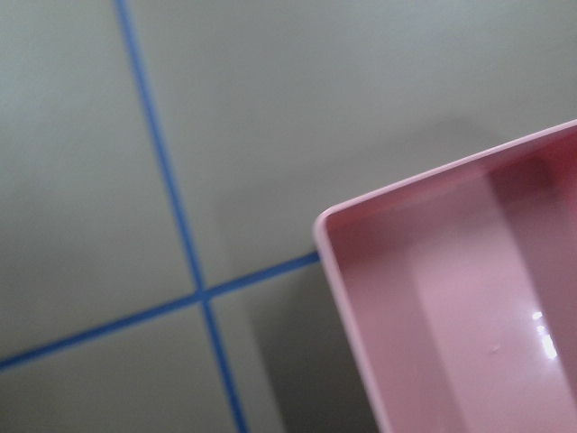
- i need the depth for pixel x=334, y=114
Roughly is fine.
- 40 centimetres
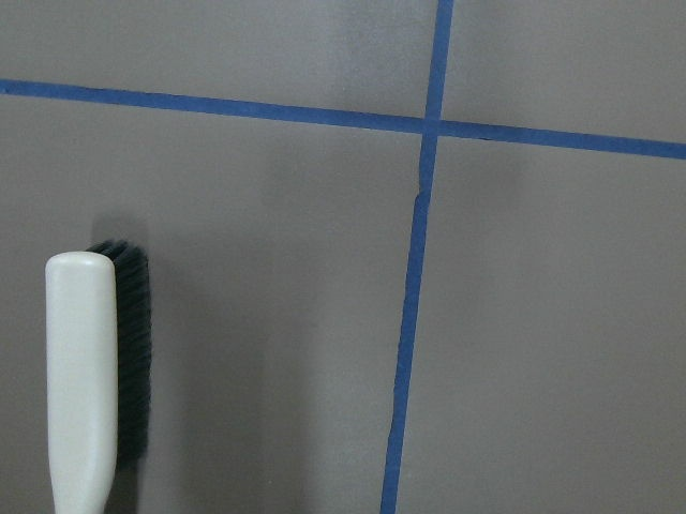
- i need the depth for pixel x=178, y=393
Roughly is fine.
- 34 centimetres
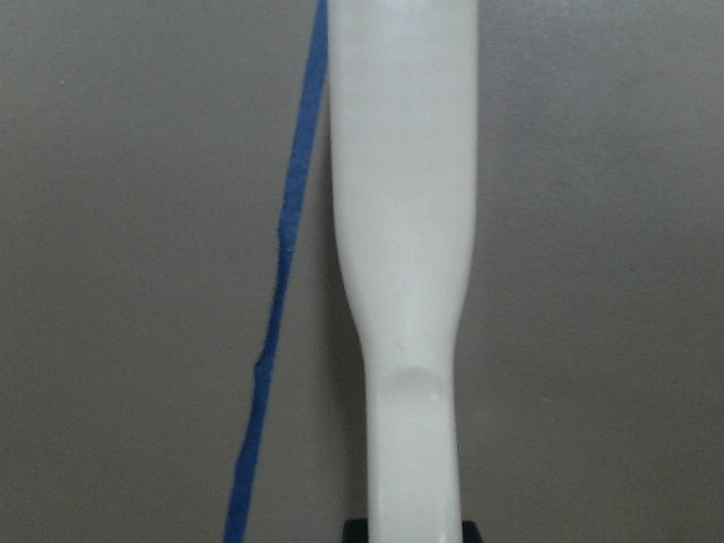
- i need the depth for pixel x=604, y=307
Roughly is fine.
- 22 centimetres
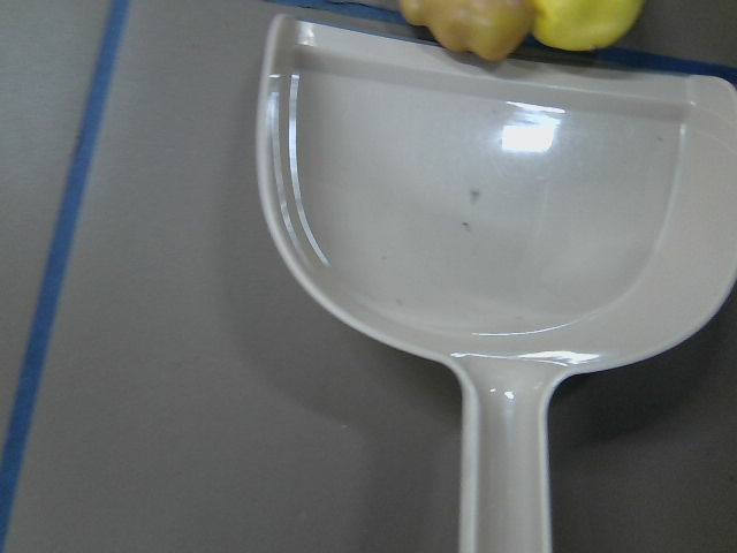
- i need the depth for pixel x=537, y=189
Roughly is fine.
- 28 centimetres
